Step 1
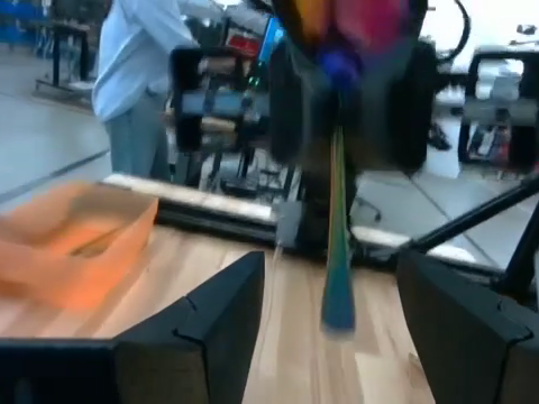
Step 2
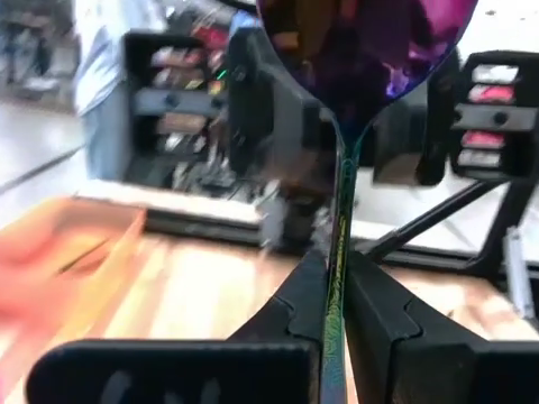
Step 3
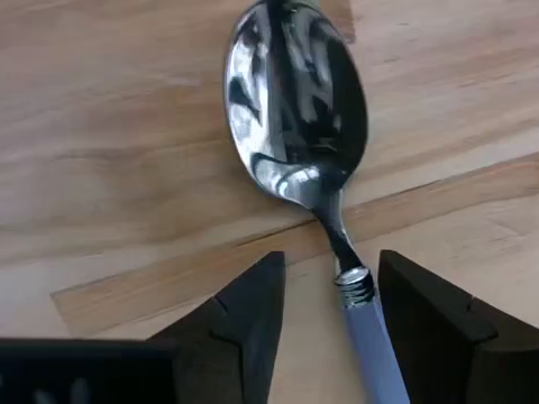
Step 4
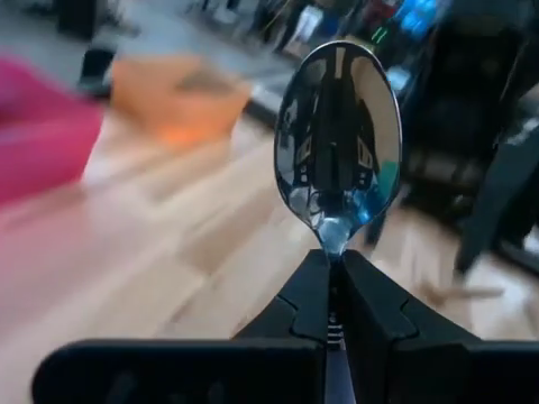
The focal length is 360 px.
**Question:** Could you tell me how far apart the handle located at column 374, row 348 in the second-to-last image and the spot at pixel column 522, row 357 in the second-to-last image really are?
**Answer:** 6.7 cm

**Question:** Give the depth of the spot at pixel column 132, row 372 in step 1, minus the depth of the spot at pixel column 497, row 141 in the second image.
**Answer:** -11.8 cm

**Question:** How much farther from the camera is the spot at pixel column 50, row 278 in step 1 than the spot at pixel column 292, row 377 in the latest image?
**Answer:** 33.4 cm

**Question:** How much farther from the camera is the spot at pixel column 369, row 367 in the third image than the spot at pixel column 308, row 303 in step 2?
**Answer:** 4.0 cm

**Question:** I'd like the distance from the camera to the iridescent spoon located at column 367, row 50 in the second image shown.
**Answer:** 8.0 cm

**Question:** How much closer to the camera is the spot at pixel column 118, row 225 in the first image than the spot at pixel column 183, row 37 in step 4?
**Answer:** 386.6 cm

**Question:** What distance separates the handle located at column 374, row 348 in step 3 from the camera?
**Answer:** 10.8 cm

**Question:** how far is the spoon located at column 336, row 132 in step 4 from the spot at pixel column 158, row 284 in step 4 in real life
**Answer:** 23.2 cm

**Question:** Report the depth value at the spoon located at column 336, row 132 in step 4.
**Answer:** 10.2 cm

